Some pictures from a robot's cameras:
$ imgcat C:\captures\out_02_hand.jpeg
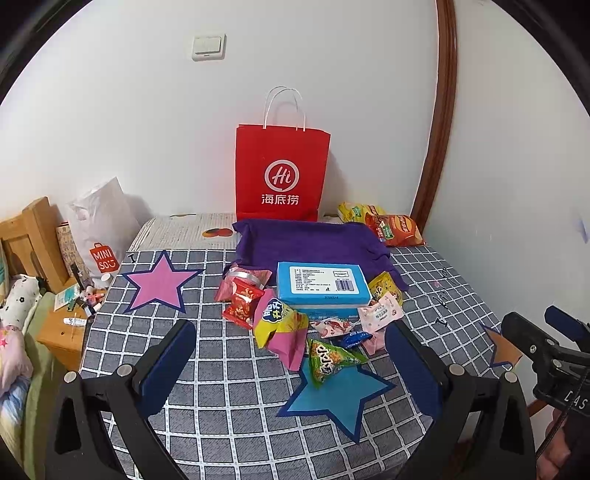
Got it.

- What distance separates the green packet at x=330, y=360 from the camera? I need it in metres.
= 0.271
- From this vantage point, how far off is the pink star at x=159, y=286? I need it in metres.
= 0.393
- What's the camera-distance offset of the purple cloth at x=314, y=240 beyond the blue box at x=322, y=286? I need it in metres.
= 0.220
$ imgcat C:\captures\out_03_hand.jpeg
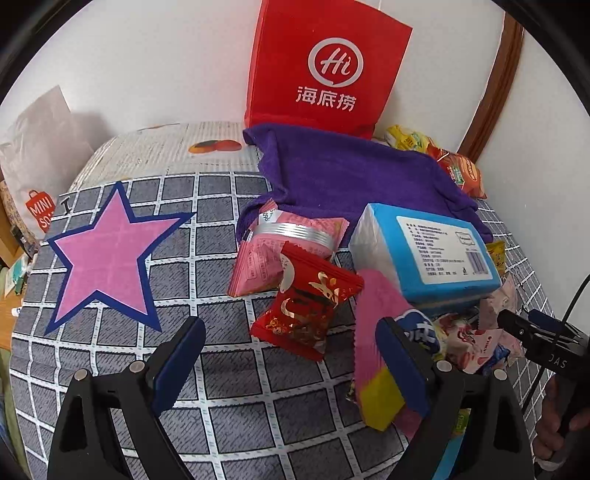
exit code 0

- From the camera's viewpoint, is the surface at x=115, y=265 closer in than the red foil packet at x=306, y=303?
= no
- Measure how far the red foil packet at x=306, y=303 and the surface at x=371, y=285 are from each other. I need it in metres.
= 0.043
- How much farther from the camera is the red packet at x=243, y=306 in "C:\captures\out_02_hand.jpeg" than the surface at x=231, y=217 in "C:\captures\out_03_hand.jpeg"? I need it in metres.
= 0.135
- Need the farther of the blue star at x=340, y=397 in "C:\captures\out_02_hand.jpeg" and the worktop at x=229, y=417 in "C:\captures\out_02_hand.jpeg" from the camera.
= blue star
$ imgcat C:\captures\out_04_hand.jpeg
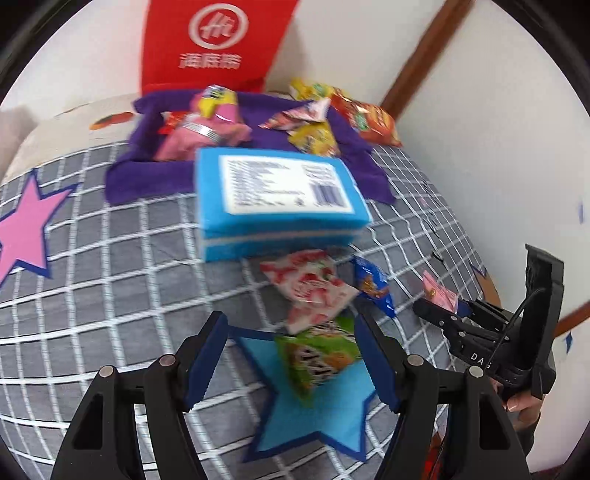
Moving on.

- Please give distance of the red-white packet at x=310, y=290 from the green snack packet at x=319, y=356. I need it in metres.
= 0.063
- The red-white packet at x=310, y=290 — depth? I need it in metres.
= 0.187
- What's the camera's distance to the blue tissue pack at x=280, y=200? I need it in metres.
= 0.175
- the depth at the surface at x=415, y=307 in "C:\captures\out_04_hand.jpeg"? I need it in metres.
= 0.200
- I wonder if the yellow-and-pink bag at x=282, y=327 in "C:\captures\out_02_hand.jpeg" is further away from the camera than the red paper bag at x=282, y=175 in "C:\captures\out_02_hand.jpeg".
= no
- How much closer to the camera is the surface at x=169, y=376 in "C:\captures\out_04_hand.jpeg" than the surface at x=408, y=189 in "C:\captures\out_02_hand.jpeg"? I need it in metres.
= 0.714
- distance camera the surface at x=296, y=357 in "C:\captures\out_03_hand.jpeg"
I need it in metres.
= 0.147
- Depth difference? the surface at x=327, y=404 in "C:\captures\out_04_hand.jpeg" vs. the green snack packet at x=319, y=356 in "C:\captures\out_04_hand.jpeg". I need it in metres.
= 0.021
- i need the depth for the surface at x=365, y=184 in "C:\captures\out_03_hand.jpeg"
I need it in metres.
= 0.301
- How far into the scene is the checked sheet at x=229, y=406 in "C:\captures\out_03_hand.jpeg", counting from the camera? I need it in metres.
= 0.117
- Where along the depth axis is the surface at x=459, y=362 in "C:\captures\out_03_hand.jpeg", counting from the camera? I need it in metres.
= 0.129
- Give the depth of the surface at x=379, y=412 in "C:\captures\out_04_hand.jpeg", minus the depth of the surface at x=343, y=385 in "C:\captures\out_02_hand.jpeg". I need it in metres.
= -0.109
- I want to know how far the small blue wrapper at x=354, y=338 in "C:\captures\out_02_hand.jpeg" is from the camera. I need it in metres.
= 0.316
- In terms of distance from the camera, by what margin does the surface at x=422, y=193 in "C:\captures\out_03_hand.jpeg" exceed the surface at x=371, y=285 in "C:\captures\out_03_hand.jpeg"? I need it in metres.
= 0.192
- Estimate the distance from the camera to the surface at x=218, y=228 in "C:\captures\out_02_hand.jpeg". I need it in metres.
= 0.597
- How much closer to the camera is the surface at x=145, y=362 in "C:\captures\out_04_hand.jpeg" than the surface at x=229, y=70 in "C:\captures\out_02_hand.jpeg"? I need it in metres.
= 0.307
